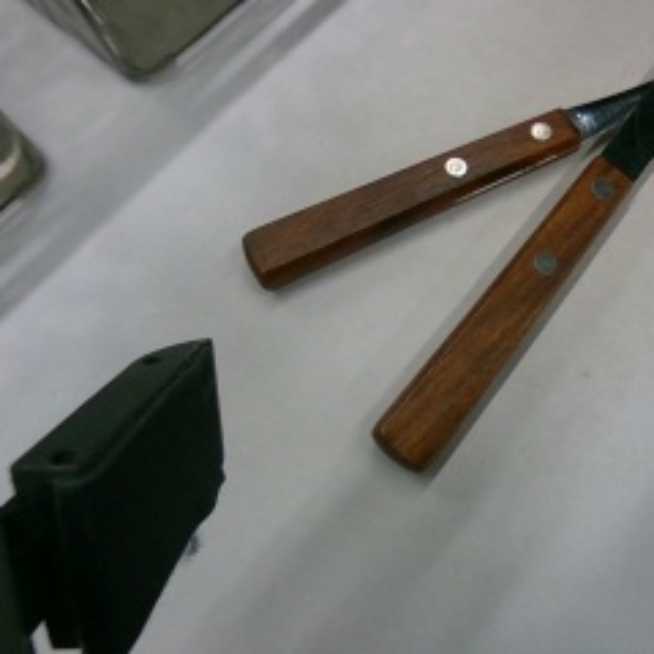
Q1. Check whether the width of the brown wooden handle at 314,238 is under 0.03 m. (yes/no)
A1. yes

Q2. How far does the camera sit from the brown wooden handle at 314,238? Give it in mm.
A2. 156 mm

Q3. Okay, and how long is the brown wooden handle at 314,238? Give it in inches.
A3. 3.8 in

